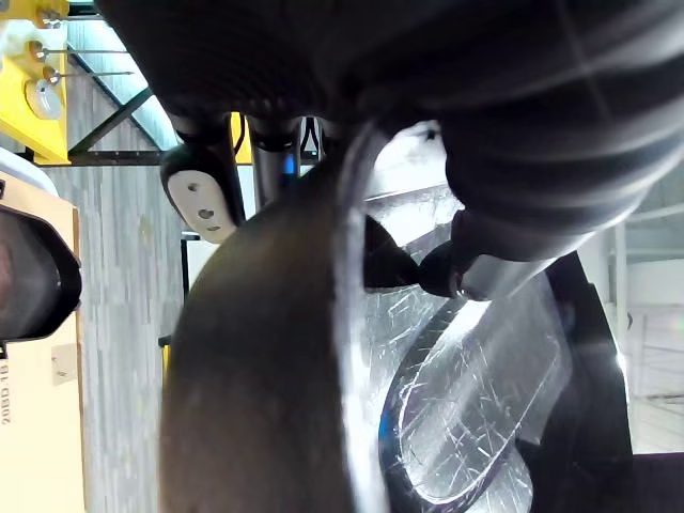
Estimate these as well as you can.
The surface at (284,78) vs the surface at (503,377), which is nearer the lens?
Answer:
The surface at (284,78)
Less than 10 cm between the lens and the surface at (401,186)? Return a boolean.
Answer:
False
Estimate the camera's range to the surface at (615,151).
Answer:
5.1 cm
